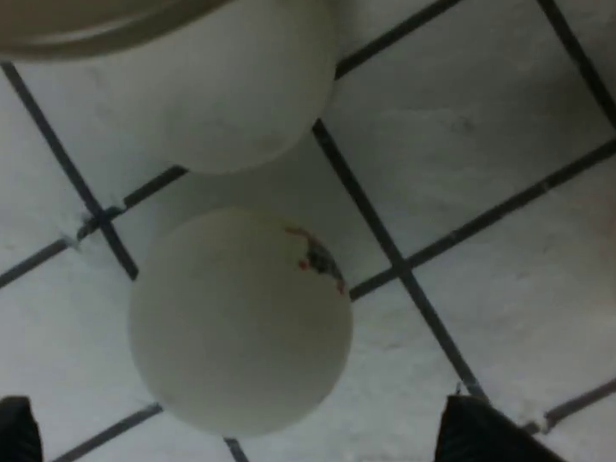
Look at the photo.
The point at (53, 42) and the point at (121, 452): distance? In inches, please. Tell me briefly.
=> The point at (53, 42) and the point at (121, 452) sit about 4.2 in from each other.
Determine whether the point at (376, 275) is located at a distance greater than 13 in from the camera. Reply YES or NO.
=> NO
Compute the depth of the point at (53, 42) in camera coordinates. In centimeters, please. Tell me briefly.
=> Relative to the camera, the point at (53, 42) sits at a depth of 6.4 cm.
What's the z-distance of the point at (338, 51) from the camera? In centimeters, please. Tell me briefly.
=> In this image, the depth of the point at (338, 51) is roughly 14.9 cm.
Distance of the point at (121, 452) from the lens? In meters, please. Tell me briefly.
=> Looking through the camera, the point at (121, 452) is about 0.152 m away.
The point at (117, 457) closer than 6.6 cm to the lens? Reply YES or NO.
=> NO
